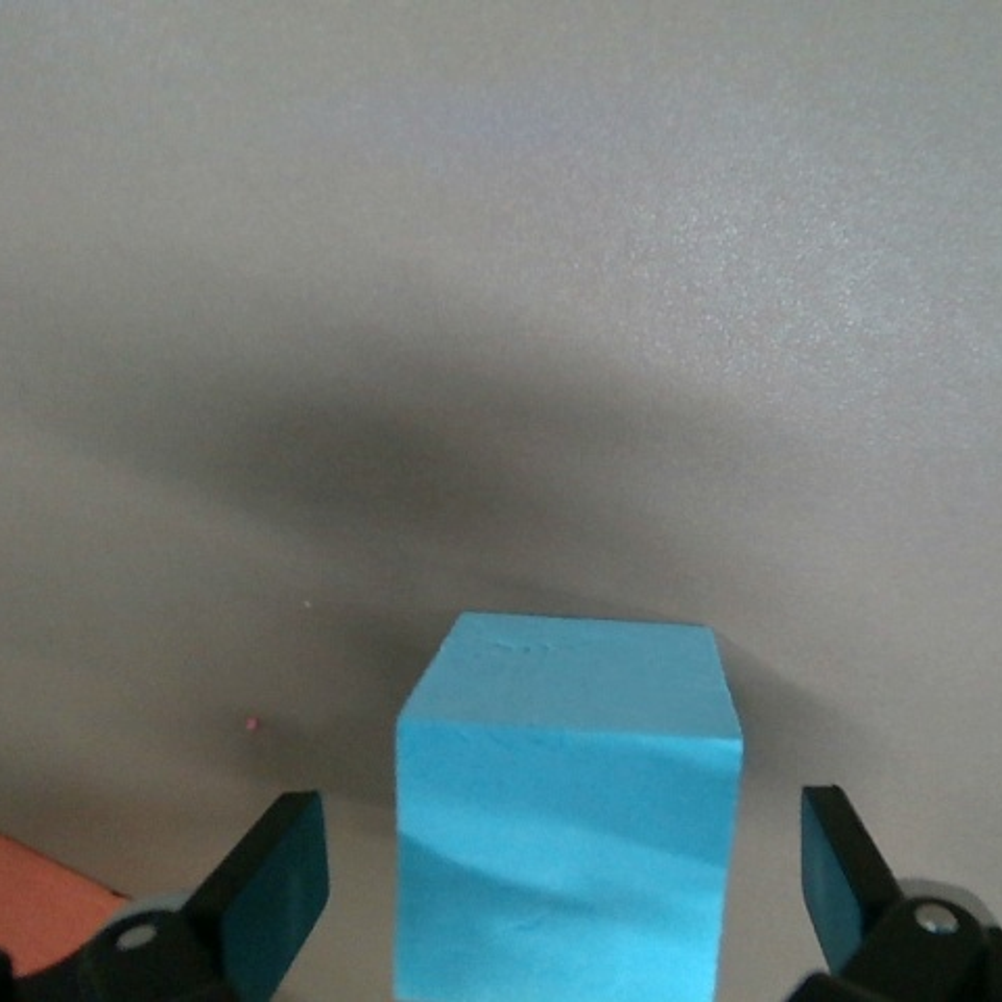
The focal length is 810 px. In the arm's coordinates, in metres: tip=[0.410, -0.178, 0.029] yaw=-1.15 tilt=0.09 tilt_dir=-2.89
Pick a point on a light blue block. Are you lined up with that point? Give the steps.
Light blue block: pixel (566, 825)
Going straight down, the gripper lands at: (565, 798)
Offset right in the image ≈ 0.001 m
Offset up in the image ≈ 0.008 m (as if seen from straight overhead; perspective puts the point's pixel below the landing spot)
Image right, in the arm's axes = (cos(yaw), sin(yaw)) = (cos(-1.15), sin(-1.15)) = (0.408, -0.913)
Image up, in the arm's axes = (-sin(yaw), cos(yaw)) = (0.913, 0.408)
Move = offset right × image right + offset up × image up = 0.001 × (0.408, -0.913) + 0.008 × (0.913, 0.408) = (0.008, 0.002) m
New position = tip + move = (0.410, -0.178) + (0.008, 0.002) = (0.418, -0.176) m
Distance to move = √(0.008² + 0.002²) = 0.008 m
Lined up (within 0.02 m)? 0.008 < 0.02, so yes
